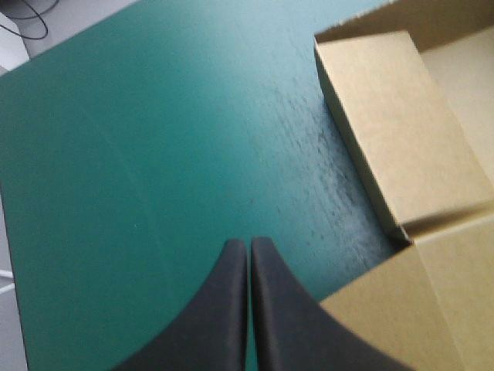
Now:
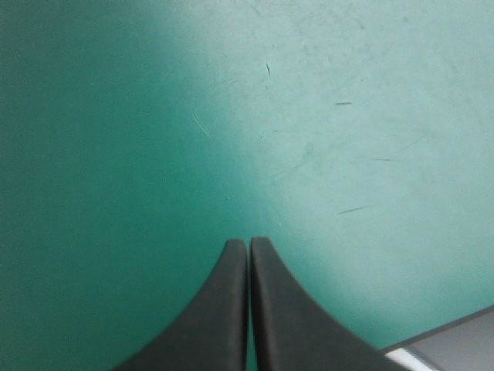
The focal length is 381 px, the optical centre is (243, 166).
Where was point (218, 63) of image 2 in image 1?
out of view
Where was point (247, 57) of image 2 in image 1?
out of view
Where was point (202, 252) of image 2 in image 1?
out of view
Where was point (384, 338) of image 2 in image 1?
out of view
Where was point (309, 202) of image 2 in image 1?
out of view
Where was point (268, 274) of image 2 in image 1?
on the gripper
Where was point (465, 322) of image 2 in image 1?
out of view
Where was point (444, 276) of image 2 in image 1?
out of view
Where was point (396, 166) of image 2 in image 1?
out of view
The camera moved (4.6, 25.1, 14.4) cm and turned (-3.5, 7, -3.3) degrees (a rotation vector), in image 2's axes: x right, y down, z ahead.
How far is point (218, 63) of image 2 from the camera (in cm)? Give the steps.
Same point in image 1: out of view, so can't triangulate
Estimated depth ≈ 23.0 cm
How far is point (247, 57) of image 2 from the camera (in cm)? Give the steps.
Same point in image 1: out of view, so can't triangulate
Estimated depth ≈ 22.9 cm
